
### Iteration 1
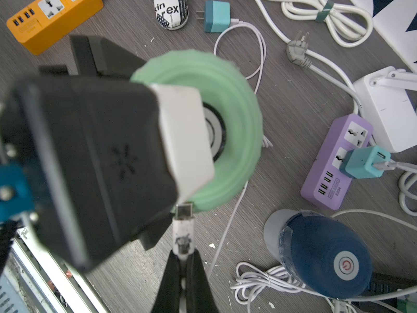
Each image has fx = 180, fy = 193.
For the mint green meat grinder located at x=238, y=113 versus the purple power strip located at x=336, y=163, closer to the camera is the mint green meat grinder.

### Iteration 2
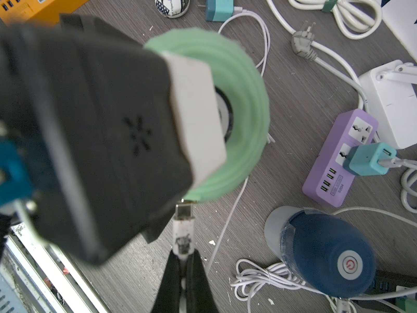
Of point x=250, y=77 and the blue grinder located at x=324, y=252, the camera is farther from the blue grinder located at x=324, y=252.

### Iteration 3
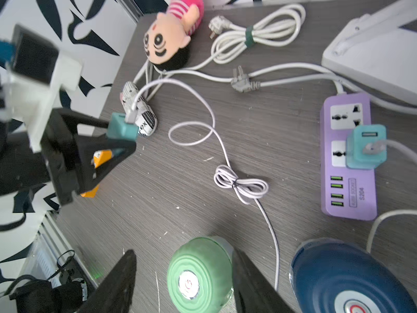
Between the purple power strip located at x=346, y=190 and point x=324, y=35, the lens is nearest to the purple power strip located at x=346, y=190.
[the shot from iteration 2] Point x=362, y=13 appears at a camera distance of 14 inches.
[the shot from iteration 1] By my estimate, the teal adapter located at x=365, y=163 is 11 inches from the camera.
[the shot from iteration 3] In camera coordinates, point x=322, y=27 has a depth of 13 inches.
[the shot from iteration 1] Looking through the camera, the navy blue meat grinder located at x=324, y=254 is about 9 inches away.
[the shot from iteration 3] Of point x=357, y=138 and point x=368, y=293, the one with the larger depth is point x=357, y=138.
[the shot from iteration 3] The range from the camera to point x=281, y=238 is 11 inches.
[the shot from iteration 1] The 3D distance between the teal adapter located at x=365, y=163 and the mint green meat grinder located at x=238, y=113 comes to 12 inches.
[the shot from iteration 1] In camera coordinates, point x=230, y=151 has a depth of 3 inches.
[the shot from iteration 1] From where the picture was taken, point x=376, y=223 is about 14 inches away.
